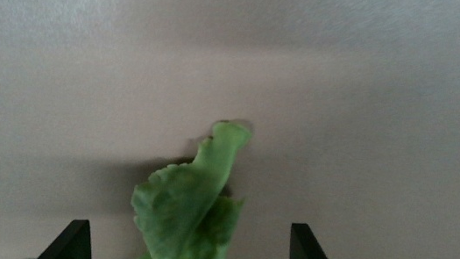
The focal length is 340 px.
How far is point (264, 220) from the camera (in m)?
0.20
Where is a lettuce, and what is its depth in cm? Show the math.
Position in the image: (187, 223)
Edge pixels: (135, 218), (236, 221)
Span in the image = sqrt((236 - 135)**2 + (221 - 218)**2) = 101 px
Physical span ~ 5.0 cm
Depth = focal length * physical span / span in the image = 340 * 5.0 / 101 = 16.8 cm
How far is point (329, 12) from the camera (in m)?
0.16
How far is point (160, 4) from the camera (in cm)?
15.8
